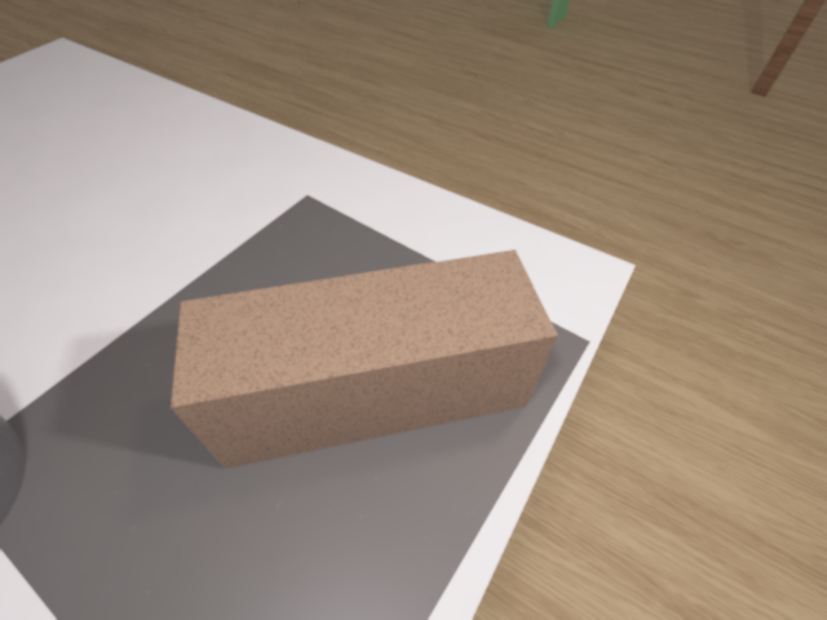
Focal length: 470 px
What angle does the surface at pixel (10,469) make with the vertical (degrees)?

10 degrees

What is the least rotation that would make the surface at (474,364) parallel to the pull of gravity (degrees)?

0 degrees

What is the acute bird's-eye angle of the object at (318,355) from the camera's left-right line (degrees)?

13 degrees

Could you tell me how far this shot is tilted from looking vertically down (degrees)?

37 degrees

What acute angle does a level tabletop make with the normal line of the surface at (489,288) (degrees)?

90 degrees

